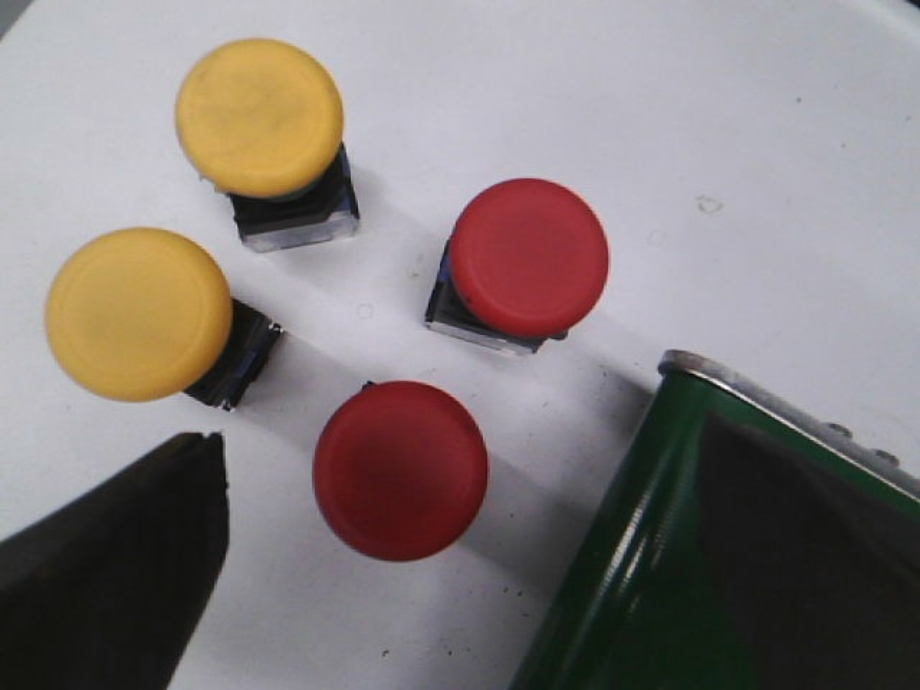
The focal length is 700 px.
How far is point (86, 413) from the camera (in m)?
0.219
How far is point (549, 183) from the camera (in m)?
0.169
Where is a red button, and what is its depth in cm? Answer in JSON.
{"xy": [400, 460], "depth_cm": 15.3}
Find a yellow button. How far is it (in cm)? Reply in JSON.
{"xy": [138, 312], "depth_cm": 15.2}
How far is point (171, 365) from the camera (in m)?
0.151
